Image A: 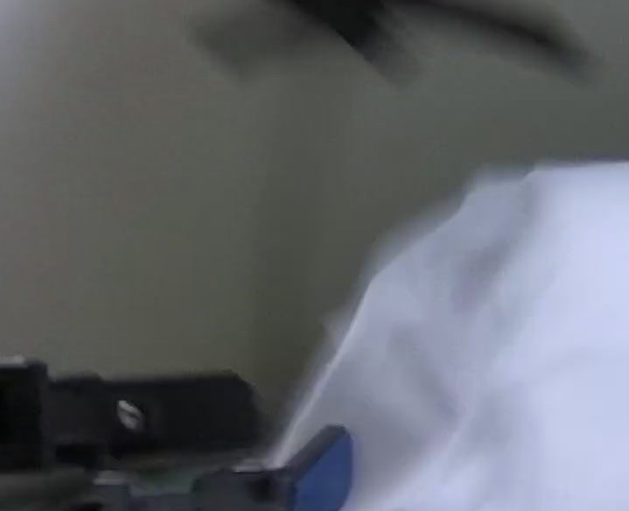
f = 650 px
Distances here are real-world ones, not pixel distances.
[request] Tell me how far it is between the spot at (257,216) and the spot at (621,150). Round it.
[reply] 20 cm.
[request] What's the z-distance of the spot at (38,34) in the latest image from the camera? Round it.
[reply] 37 cm.
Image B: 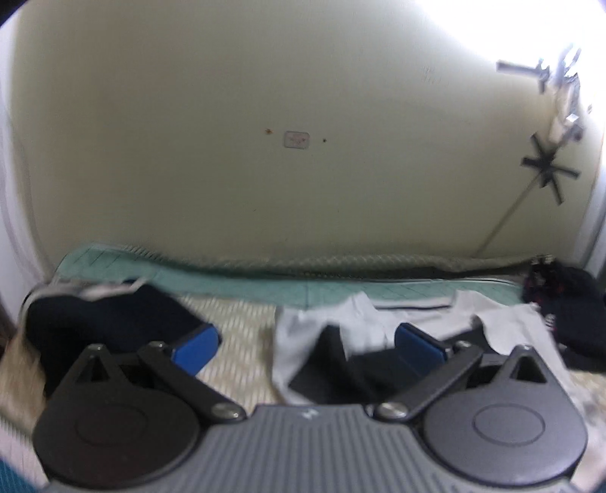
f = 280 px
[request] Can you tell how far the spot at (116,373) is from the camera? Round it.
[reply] 7 cm.
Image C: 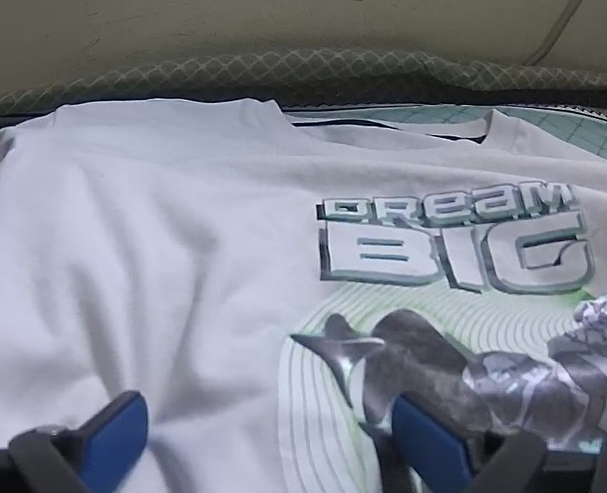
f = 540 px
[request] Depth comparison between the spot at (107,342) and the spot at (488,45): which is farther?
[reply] The spot at (488,45).
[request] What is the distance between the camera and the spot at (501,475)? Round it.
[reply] 8 cm.
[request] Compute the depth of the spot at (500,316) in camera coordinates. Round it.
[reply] 18 cm.
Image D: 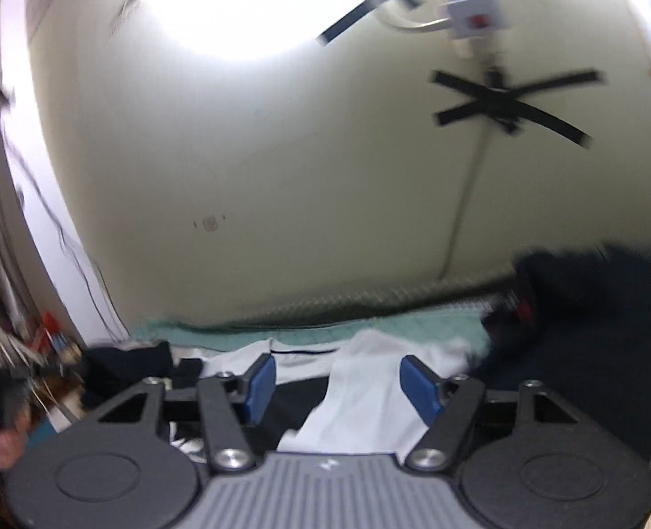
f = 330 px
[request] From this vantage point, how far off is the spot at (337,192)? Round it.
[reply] 49 cm.
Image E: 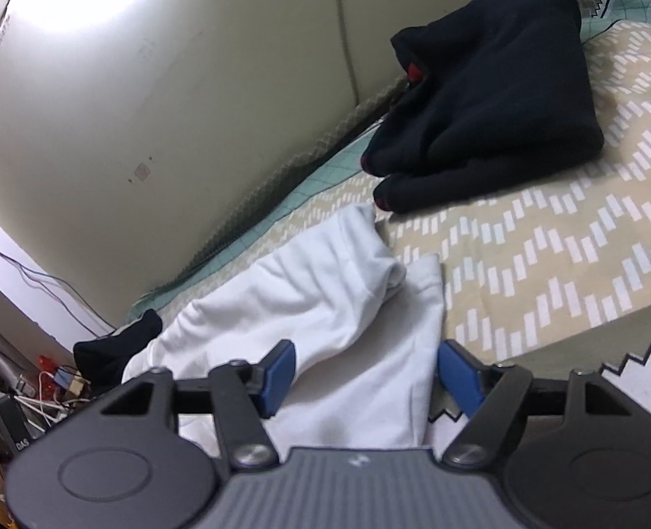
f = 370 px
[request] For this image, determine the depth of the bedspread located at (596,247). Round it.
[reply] 13 cm.
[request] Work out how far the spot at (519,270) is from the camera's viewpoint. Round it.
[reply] 16 cm.
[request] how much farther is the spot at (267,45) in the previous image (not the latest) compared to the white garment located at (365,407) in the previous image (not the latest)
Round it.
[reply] 12 cm.
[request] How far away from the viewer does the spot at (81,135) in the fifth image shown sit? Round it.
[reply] 57 cm.
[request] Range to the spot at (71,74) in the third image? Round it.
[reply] 36 cm.
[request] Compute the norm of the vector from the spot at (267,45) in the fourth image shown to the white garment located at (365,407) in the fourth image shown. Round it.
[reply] 51 cm.
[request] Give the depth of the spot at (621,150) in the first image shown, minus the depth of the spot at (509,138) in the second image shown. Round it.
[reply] -8 cm.
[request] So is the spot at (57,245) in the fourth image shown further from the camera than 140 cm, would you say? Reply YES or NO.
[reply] NO.
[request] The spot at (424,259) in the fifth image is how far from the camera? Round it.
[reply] 22 cm.
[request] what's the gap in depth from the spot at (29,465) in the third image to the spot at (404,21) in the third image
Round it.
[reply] 31 cm.
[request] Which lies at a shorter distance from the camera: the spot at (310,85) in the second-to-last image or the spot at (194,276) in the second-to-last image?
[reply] The spot at (310,85) in the second-to-last image.
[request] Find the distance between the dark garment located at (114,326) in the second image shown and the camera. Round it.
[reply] 20 cm.
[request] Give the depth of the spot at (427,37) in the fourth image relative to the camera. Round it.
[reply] 35 cm.
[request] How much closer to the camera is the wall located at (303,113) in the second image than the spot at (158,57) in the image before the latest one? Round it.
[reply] 13 cm.
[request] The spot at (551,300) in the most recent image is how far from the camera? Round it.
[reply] 14 cm.
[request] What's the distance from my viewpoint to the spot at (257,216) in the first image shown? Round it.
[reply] 37 cm.
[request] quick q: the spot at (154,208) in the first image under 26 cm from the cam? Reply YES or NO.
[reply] NO.
